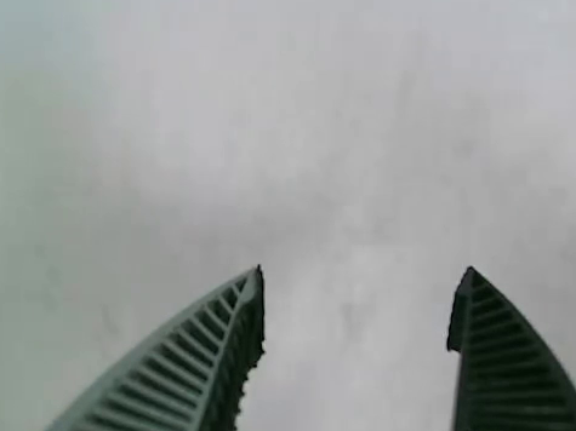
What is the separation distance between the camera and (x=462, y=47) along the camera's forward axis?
164mm

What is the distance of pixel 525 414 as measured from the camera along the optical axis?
86mm

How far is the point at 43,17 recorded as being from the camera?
0.177 m

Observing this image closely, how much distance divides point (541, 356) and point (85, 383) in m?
0.139

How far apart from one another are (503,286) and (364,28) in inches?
3.45

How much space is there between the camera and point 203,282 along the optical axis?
0.570 feet

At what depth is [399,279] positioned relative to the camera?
167mm

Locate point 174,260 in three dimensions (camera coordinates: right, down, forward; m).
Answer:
(-0.036, 0.014, 0.175)

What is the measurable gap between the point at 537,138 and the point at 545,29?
0.106 feet

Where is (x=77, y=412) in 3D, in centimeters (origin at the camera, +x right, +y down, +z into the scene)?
(-3.2, 3.0, 8.6)

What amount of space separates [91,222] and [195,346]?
93 millimetres

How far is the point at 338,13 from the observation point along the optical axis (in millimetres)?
167

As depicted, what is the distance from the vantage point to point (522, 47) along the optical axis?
162mm

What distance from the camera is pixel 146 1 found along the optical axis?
0.173 meters

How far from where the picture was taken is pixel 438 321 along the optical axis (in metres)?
0.166

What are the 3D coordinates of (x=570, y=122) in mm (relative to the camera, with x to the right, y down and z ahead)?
(83, -27, 161)

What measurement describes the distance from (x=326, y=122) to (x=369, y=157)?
0.017 meters

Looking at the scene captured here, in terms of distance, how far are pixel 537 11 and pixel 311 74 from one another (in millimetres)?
69
